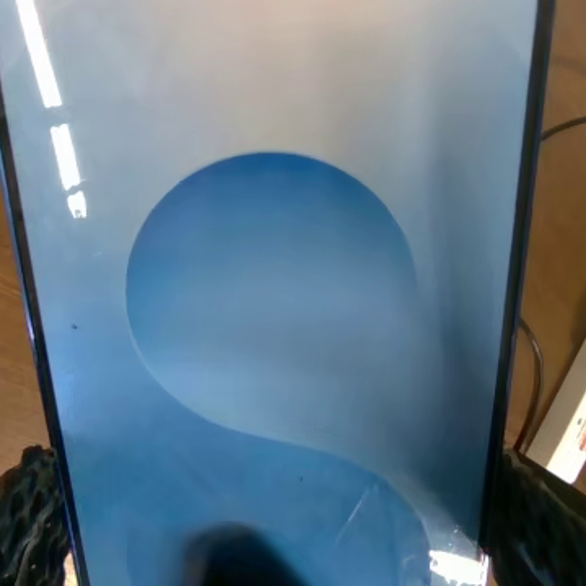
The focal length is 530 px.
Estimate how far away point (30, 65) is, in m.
0.074
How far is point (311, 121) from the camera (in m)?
0.077
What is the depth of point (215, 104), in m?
0.076
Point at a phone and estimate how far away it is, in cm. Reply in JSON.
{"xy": [267, 153], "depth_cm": 7.8}
